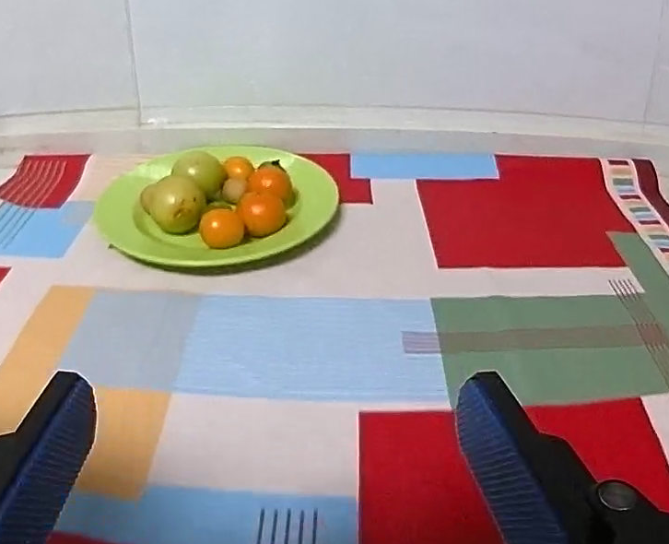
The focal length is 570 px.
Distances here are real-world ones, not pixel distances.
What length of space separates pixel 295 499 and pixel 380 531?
4.7 cm

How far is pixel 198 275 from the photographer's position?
0.438m

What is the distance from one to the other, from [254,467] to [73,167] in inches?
17.02

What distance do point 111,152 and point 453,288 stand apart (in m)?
0.411

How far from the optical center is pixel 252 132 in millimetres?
591

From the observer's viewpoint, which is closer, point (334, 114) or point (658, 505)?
point (658, 505)

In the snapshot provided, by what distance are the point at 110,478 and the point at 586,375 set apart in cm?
30.1

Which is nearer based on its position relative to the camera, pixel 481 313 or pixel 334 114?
pixel 481 313

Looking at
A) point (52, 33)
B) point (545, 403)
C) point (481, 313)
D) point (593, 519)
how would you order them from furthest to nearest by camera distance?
point (52, 33)
point (481, 313)
point (545, 403)
point (593, 519)

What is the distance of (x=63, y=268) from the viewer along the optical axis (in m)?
0.435

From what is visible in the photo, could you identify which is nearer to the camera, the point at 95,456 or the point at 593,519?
the point at 593,519

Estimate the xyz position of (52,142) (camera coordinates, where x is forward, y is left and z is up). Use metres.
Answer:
(0.592, 0.328, 0.148)

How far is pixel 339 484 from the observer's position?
0.945 feet

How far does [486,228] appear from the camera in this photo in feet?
1.652

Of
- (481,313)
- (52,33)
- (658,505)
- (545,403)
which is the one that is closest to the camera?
(658,505)

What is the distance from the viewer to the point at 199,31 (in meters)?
0.537

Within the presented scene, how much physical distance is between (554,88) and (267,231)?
0.362 metres

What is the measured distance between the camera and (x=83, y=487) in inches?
10.67

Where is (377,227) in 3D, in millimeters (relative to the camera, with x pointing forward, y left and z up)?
(504, -38, 39)

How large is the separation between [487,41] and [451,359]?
35.5cm

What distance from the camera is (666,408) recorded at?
325mm

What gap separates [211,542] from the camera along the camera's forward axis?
0.835 ft

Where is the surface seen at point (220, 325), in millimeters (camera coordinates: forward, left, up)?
(391, 79, -38)
